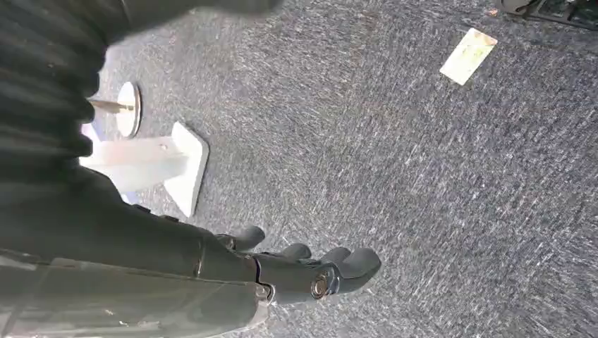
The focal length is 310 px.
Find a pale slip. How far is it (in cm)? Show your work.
Position in the image: (469, 56)
Edge pixels: (455, 46), (480, 64)
Apparent span = √((480 - 455)² + (64 - 46)²) = 31 px
True span ≈ 5.6 cm
Depth = focal length · true span / apparent span = 310 · 5.6 / 31 = 56.0 cm
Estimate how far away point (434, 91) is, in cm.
59.2
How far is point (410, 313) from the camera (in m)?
0.635
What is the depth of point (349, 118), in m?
0.719
